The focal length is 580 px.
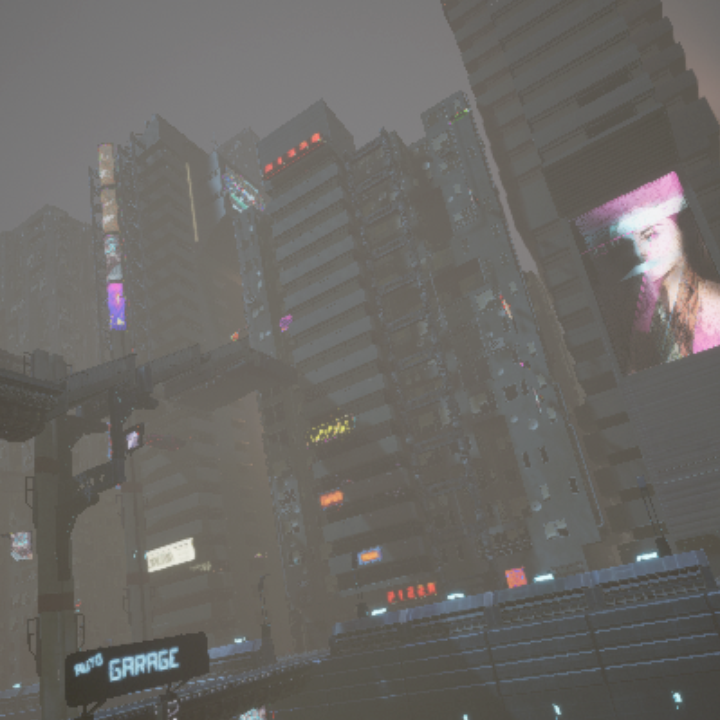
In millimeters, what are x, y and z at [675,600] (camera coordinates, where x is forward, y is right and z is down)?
(28396, 16432, 12506)

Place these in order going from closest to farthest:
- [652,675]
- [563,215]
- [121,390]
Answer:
[652,675], [121,390], [563,215]

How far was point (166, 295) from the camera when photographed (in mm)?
74260

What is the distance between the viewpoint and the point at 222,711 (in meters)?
29.8

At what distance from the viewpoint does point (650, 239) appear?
6362 centimetres

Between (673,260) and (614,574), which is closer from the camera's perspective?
(614,574)

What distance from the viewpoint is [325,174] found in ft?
207

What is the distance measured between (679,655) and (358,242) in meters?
45.0

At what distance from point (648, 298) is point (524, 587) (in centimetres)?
4209

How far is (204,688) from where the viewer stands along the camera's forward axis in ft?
96.9

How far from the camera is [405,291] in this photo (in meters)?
57.7

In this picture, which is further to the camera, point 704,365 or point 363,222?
point 363,222

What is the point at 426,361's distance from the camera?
52.5 meters

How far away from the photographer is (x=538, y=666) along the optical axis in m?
30.5

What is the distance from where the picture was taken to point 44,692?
3191 cm

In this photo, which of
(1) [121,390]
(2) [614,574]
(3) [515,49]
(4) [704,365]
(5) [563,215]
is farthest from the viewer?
(3) [515,49]

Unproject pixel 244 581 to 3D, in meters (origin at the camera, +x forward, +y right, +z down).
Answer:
(63.27, -13.21, 25.49)

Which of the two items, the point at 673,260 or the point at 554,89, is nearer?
the point at 554,89

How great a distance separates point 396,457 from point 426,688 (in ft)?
66.7

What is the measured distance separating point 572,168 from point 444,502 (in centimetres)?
2907

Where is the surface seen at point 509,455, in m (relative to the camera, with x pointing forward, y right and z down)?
(52.14, 13.77, 8.96)

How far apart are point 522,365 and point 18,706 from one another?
5692 centimetres

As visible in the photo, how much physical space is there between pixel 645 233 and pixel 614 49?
20024 millimetres
